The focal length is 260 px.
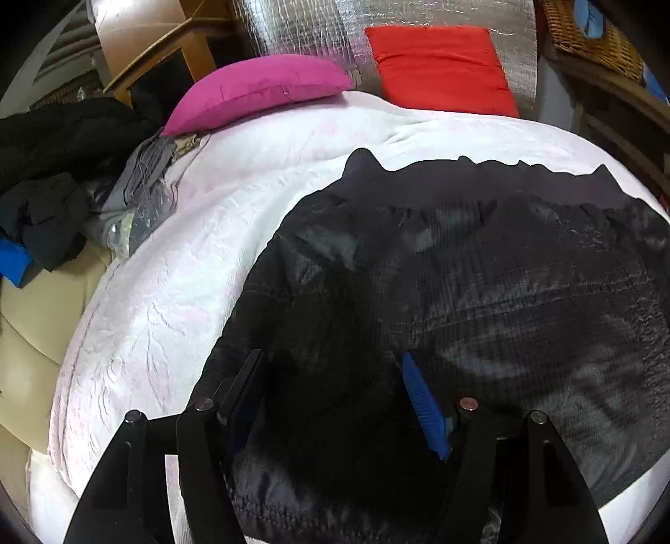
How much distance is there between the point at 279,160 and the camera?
1.352 ft

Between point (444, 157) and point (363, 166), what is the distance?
165 mm

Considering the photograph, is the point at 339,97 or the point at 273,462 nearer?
the point at 273,462

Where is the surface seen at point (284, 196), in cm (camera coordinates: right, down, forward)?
(-6.6, -11.8, 31.6)

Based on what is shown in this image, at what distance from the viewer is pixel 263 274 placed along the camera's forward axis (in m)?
0.16

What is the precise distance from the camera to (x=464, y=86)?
0.46 meters

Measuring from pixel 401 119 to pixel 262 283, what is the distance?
44.3 cm

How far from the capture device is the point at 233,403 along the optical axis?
0.07 metres

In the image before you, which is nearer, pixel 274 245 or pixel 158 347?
pixel 274 245

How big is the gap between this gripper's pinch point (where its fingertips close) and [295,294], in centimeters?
4.2

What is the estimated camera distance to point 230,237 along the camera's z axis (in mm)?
284

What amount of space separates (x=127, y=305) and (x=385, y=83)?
76.1cm

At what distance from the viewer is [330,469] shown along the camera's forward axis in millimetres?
86

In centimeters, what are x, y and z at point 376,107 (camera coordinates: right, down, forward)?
(8.0, -34.8, 40.5)

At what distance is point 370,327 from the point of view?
13.2 centimetres

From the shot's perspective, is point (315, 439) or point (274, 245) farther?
point (274, 245)

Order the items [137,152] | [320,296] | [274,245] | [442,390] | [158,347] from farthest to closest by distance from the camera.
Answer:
[137,152], [158,347], [274,245], [320,296], [442,390]

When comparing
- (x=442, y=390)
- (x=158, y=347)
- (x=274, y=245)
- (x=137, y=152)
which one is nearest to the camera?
(x=442, y=390)

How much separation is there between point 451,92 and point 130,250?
0.82m

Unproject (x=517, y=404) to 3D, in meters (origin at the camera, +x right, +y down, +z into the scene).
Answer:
(0.077, 0.049, 0.080)

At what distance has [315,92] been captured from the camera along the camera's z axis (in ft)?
1.16

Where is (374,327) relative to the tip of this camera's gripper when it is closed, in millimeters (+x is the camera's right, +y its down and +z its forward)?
(21, -14, 2)

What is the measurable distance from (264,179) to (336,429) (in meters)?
0.39

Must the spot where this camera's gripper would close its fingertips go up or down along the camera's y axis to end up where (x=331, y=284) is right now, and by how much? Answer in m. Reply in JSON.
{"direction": "up", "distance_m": 0.036}

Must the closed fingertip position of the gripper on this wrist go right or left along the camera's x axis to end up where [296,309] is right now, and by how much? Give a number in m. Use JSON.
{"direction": "left", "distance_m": 0.021}

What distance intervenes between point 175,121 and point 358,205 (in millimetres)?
475

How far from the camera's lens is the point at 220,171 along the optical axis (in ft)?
1.43
